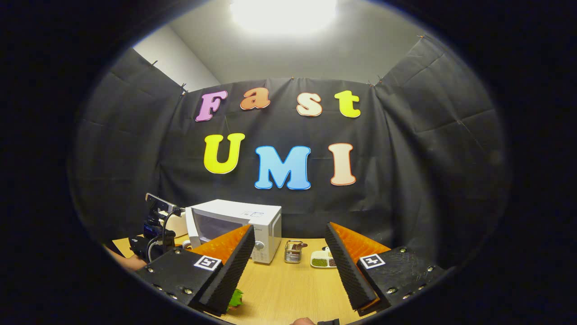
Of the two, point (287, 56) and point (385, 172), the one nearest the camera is point (385, 172).
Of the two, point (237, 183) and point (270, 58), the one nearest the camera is point (237, 183).
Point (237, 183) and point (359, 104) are 1.066m apart.
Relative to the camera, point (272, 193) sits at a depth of 0.856m.
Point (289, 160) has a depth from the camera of 0.880m.
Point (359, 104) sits 0.896m from the camera.
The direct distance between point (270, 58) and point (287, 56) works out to 0.273m.
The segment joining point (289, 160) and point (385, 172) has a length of 0.623m.
